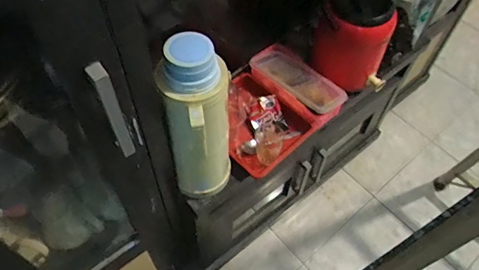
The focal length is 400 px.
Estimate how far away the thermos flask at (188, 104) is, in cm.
76.2
